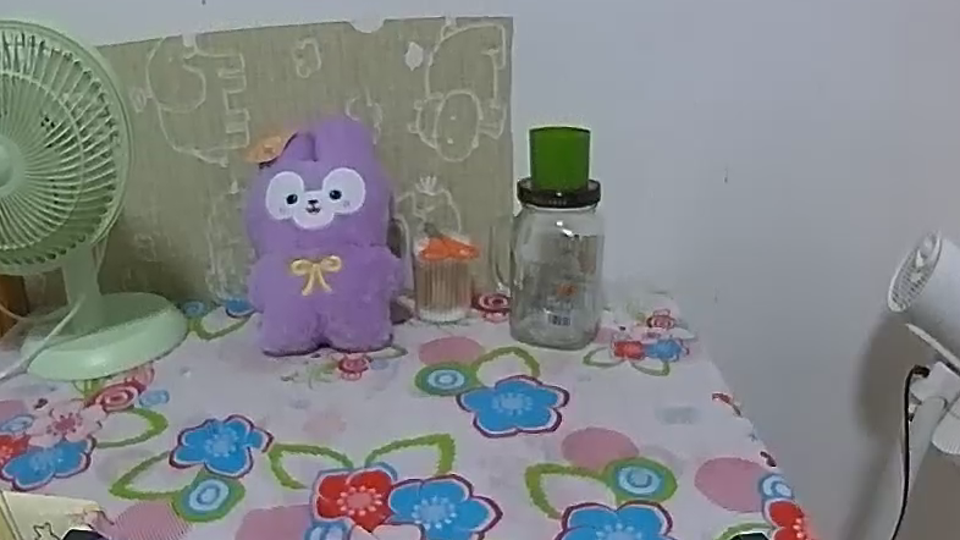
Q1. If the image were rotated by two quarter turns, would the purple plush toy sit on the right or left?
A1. right

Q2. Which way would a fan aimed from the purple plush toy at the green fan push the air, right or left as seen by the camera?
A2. left

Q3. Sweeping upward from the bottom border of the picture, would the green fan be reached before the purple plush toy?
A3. no

